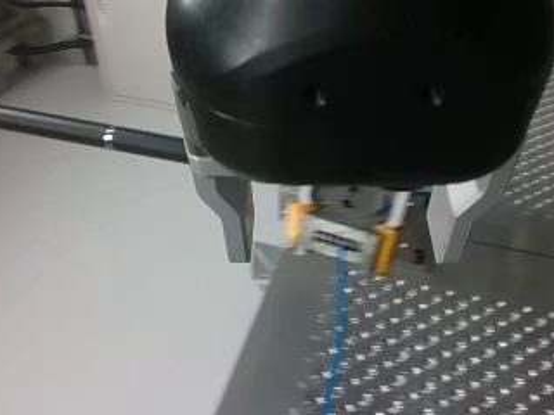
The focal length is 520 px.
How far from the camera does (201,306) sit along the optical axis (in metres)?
1.256

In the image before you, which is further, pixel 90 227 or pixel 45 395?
pixel 90 227

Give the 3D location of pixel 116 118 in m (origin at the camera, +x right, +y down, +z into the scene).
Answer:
(-0.556, -0.310, 1.883)

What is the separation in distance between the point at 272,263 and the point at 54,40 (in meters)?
2.035

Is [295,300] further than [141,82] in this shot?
No

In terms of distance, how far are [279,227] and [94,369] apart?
807mm

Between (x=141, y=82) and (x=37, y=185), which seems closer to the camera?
(x=37, y=185)

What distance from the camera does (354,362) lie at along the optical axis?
1.210 ft

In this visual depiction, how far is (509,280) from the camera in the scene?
1.408 ft

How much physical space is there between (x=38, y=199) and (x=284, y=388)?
4.614 feet

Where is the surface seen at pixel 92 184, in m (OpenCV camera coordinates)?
(-0.553, -0.069, 1.622)

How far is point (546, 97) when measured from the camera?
672 millimetres

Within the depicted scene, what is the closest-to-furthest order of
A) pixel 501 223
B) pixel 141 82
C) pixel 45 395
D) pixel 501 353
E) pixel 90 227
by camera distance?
1. pixel 501 353
2. pixel 501 223
3. pixel 45 395
4. pixel 90 227
5. pixel 141 82

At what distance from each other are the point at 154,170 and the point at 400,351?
140.4 centimetres

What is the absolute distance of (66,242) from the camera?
4.677ft

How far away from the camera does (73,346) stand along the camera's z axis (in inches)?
46.05

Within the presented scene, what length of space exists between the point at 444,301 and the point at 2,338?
109.2cm

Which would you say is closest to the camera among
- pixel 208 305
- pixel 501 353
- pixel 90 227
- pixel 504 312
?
pixel 501 353

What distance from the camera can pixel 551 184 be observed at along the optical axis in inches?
20.92

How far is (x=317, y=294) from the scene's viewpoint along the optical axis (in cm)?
41.7

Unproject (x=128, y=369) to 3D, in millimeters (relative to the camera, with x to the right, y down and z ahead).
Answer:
(-312, 343, 1125)

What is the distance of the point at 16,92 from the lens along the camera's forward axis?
2010 millimetres

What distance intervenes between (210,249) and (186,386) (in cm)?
40.7
